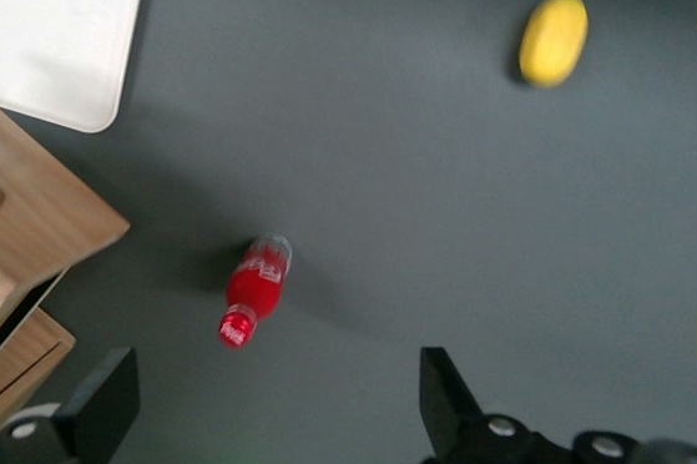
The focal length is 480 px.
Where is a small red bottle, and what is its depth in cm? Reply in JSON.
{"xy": [257, 278], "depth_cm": 46.3}
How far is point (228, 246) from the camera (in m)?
0.579
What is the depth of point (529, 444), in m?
0.090
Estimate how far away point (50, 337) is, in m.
0.598
